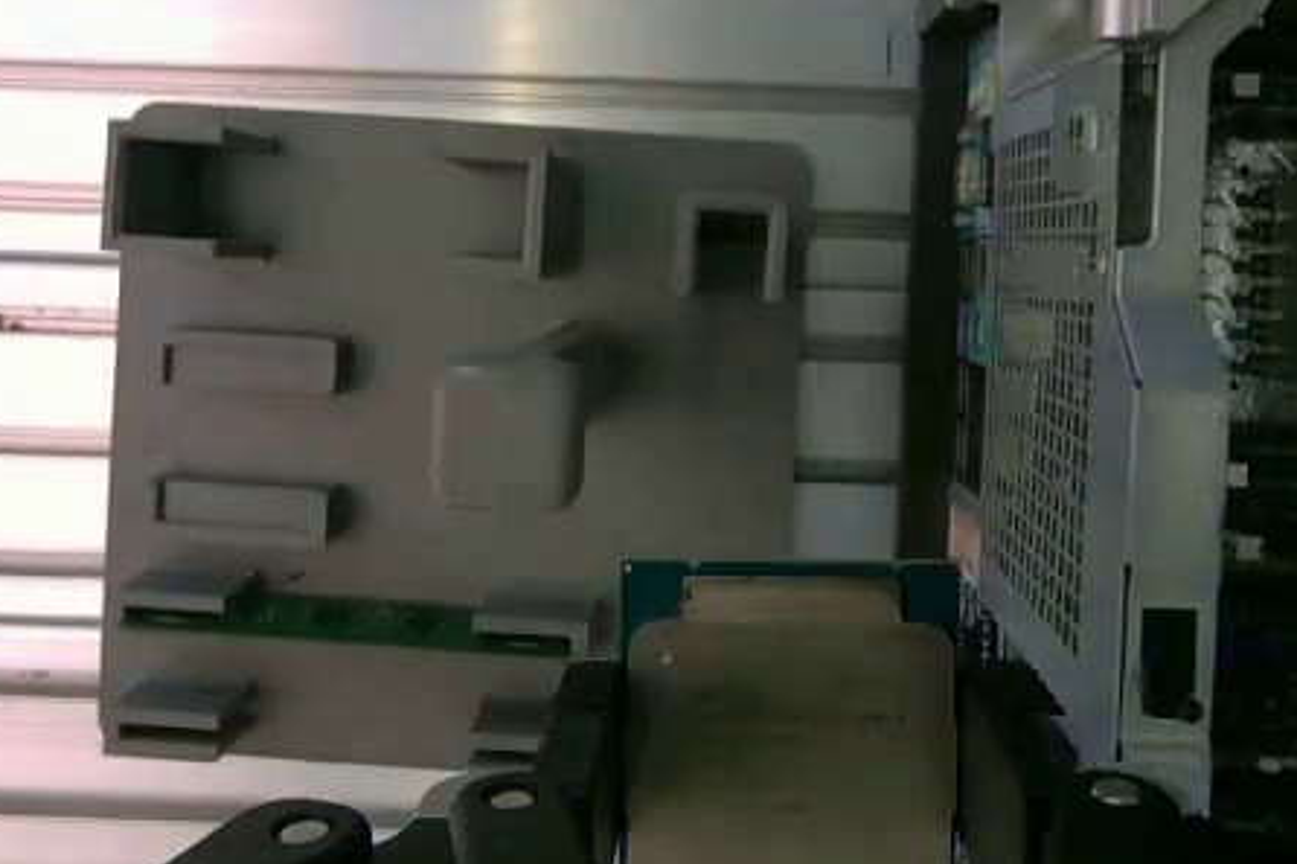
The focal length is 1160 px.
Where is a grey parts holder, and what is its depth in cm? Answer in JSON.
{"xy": [370, 440], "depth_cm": 36.5}
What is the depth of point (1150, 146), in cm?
21.7
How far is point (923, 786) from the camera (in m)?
0.15
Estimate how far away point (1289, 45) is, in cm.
35.0
